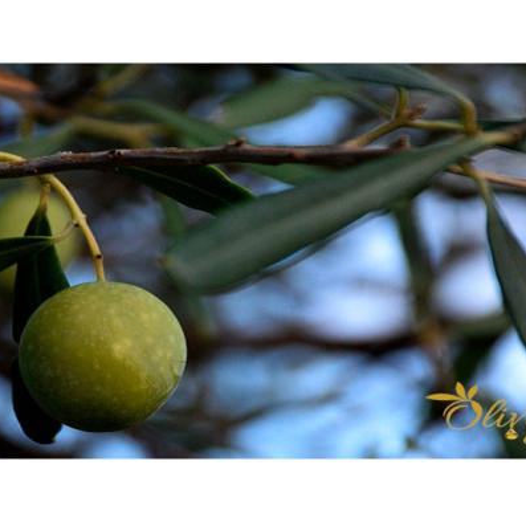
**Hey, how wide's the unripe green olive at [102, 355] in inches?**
I'd put it at 0.8 inches.

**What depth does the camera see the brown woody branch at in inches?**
About 4.9 inches.

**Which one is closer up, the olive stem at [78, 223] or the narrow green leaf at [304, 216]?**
The narrow green leaf is the nearer one.

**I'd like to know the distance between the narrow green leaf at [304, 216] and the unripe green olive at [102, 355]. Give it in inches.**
About 1.4 inches, straight-line.

